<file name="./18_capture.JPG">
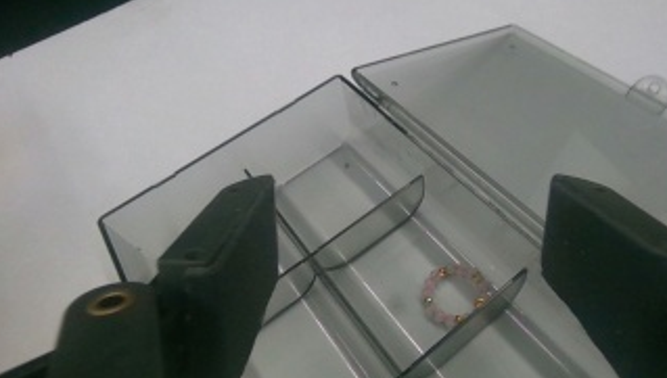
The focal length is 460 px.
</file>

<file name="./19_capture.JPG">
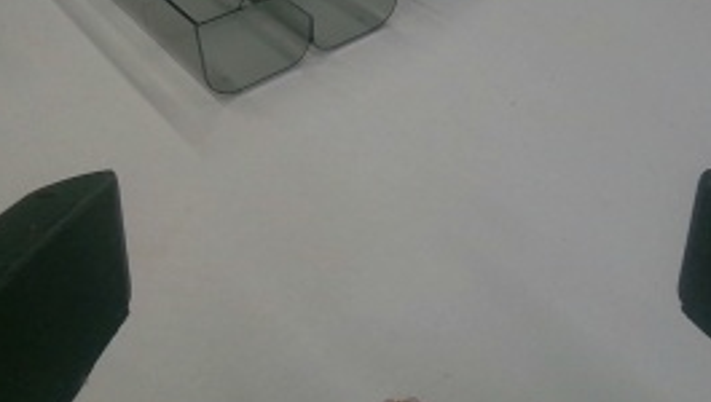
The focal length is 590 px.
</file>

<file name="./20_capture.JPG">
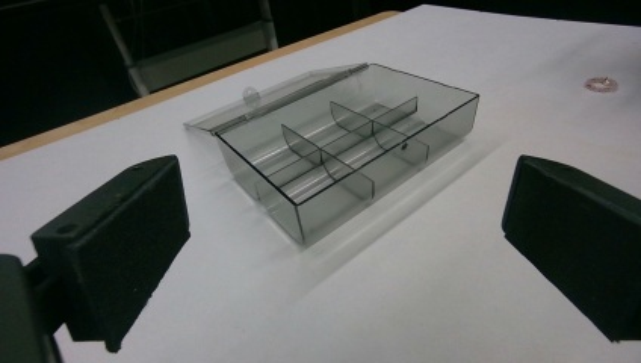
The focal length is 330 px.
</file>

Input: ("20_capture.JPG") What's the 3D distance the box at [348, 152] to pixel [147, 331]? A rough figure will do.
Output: 20 cm
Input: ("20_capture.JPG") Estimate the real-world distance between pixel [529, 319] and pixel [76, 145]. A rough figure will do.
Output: 47 cm
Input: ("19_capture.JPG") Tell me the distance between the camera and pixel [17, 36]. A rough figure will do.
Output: 31 cm
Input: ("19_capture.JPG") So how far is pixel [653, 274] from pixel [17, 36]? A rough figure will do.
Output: 33 cm
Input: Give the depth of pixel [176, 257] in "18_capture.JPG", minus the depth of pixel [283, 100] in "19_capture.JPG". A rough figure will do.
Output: -21 cm
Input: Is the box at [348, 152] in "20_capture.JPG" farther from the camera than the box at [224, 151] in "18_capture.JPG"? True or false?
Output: true
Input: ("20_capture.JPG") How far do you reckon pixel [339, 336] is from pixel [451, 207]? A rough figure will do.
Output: 12 cm
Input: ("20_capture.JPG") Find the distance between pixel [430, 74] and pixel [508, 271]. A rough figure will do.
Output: 29 cm
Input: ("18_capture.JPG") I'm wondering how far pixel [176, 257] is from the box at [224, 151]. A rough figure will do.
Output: 14 cm
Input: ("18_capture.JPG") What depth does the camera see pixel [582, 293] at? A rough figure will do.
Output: 9 cm
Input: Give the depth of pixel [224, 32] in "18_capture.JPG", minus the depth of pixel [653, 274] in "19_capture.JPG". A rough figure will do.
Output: 12 cm
